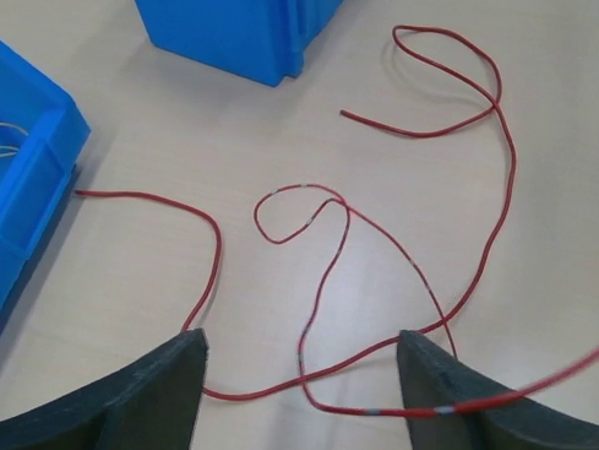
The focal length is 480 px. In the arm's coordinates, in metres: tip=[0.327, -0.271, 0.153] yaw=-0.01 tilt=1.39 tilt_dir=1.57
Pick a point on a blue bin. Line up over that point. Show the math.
Blue bin: at (251, 31)
Going straight down, the gripper lands at: (324, 434)
Error right in the picture: about -0.050 m
Error up in the picture: about 0.281 m
Picture right, in the arm's axes = (cos(yaw), sin(yaw)) = (cos(-0.01), sin(-0.01)) = (1.000, -0.010)
Picture up, in the arm's axes = (-sin(yaw), cos(yaw)) = (0.010, 1.000)
Move = error right * picture right + error up * picture up = -0.050 * (1.000, -0.010) + 0.281 * (0.010, 1.000) = (-0.047, 0.282) m
Goal = tip + move = (0.327, -0.271) + (-0.047, 0.282) = (0.280, 0.011) m
Distance to move = sqrt((-0.047)^2 + 0.282^2) = 0.286 m
Lined up already (within 0.02 m)? 0.286 >= 0.02, so no
